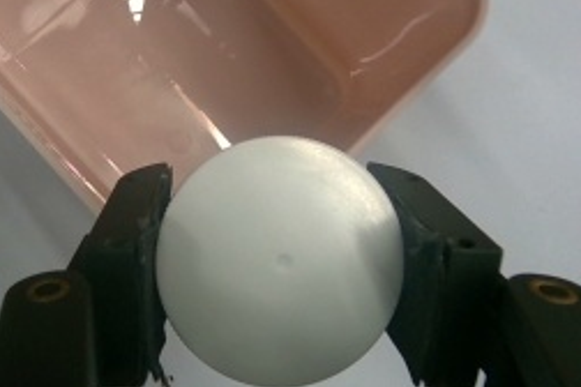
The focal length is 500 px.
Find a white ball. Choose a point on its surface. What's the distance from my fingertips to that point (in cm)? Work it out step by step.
Where the fingertips would meet: pixel (264, 203), depth ≈ 11.2 cm
White ball: pixel (282, 238), depth ≈ 8.2 cm
Ahead = object depth - fingertip depth = 8.2 - 11.2 = -3.0 cm
Right of the fingertips ≈ 0.1 cm
Down from the fingertips ≈ 0.4 cm
Total distance = sqrt(ahead^2 + right^2 + down^2) = sqrt((-3.0)^2 + 0.1^2 + 0.4^2) = 3.0 cm
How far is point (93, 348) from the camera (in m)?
0.059
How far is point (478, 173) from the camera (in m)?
0.306
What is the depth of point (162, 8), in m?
0.294
